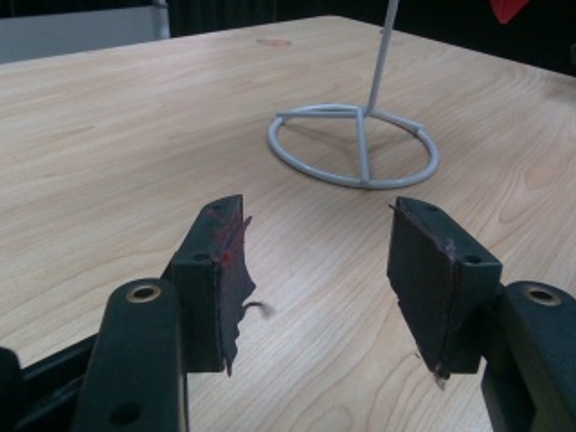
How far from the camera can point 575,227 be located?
0.834 ft

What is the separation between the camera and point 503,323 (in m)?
0.070

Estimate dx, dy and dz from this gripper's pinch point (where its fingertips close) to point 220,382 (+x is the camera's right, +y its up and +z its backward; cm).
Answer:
(-3.4, -5.8, -3.8)

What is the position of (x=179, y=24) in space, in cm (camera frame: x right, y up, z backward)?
(-64.1, 112.8, -228.0)

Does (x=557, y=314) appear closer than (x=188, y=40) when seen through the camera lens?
Yes

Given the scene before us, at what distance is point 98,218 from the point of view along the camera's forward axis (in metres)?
0.223

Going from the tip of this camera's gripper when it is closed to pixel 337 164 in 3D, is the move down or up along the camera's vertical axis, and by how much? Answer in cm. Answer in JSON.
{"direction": "up", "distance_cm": 4.6}

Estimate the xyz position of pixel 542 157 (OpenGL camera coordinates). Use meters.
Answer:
(0.216, 0.050, -0.333)

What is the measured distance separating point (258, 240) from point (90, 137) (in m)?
0.170

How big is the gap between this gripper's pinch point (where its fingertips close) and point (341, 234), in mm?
117

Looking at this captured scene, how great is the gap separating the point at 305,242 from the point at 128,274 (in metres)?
0.094

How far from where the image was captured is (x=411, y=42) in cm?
62.6

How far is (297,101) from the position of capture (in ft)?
1.262

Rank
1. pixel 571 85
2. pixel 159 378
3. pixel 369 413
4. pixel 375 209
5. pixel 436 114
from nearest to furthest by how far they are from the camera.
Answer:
1. pixel 159 378
2. pixel 369 413
3. pixel 375 209
4. pixel 436 114
5. pixel 571 85

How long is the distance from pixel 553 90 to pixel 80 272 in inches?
21.81

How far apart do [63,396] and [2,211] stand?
0.680 feet

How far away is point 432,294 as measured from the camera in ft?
0.271

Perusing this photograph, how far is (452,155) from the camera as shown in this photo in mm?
321

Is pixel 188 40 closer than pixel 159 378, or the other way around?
pixel 159 378

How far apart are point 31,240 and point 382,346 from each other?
0.186 m

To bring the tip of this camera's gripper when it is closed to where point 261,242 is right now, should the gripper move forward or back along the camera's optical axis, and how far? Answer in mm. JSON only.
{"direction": "forward", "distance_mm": 105}

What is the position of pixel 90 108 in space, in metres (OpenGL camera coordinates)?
(-0.172, 0.094, -0.338)

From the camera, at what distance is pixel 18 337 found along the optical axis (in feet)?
0.523

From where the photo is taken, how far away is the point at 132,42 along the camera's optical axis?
5.573 ft

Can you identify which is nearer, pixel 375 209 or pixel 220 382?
pixel 220 382

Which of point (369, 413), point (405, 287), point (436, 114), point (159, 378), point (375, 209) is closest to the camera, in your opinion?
point (159, 378)

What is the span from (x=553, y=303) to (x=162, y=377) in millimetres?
65
